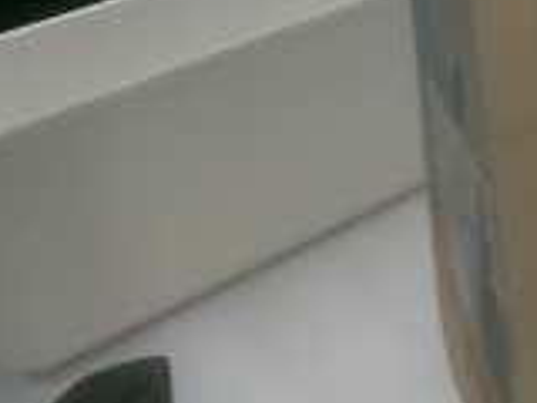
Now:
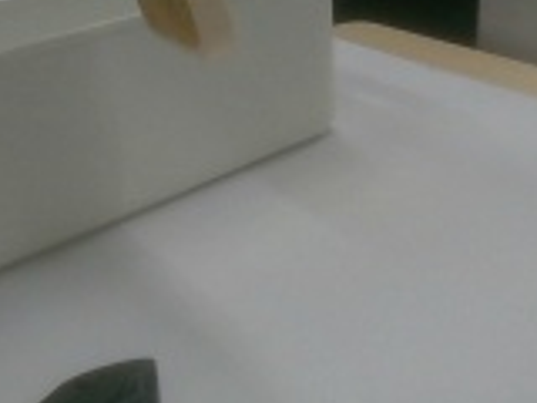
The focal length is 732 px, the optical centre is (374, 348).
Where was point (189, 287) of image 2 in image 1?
[357, 364]
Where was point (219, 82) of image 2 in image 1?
[388, 98]
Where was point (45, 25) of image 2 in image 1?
[182, 25]
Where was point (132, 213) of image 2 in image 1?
[281, 255]
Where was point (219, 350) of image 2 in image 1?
out of view
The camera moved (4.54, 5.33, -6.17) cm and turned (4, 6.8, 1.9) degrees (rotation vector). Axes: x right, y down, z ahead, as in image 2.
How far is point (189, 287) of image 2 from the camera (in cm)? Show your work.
Same point in image 1: (357, 364)
Lens distortion: small
Corrected for the turn = (357, 364) rotated by (-4, -6.8, -1.9) degrees = (271, 418)
Shift in y = 418 - 287 = 131 px
Pixels from centre = 418 - 348 = 70 px
Depth = (focal length * move down - pixels from centre * move ahead) / shift = (732 * 5.33 - 70 * (-6.17)) / 131 = (3901.56 - (-431.9)) / 131 = 4333.46 / 131 = 33.1 cm
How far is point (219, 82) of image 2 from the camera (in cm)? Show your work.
Same point in image 1: (388, 98)
Lens distortion: small
Corrected for the turn = (388, 98) rotated by (-4, -6.8, -1.9) degrees = (294, 154)
Shift in x = 294 - 219 = 75 px
Pixels from centre = 294 - 374 = -80 px
Depth = (focal length * move right - pixels from centre * move ahead) / shift = (732 * 4.54 - (-80) * (-6.17)) / 75 = (3323.28 - 493.6) / 75 = 2829.68 / 75 = 37.7 cm
